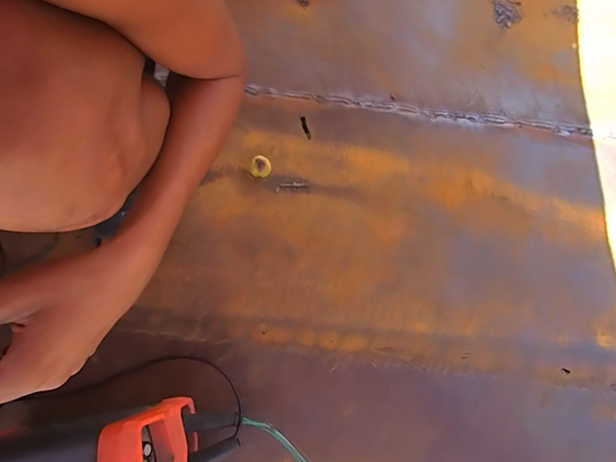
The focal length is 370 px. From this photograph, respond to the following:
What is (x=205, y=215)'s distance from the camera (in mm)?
586

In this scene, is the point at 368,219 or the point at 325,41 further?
the point at 325,41

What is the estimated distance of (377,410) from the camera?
51.7 centimetres

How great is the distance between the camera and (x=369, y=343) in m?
0.534

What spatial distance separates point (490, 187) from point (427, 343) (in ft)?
0.899

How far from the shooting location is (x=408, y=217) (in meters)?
0.592

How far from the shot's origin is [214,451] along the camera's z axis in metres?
0.452

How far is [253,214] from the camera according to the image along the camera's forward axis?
0.591m

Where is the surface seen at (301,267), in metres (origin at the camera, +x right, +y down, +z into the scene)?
(-0.011, 0.056, 0.568)

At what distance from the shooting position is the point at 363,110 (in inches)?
25.09

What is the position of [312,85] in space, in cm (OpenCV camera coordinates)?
(0.8, -25.7, 64.8)

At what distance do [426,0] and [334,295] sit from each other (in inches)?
23.71

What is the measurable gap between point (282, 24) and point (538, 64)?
18.99 inches

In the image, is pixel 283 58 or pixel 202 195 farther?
pixel 283 58

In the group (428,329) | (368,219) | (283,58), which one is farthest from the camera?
(283,58)

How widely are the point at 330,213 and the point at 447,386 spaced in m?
0.307

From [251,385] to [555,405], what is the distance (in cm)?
42.7

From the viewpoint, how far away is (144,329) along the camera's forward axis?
0.532m

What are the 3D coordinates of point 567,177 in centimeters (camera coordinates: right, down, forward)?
(42.9, -8.8, 60.6)

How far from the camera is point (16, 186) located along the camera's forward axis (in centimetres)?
15.9

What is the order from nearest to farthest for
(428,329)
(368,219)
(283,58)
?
(428,329)
(368,219)
(283,58)

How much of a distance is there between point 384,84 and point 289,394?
0.535 m
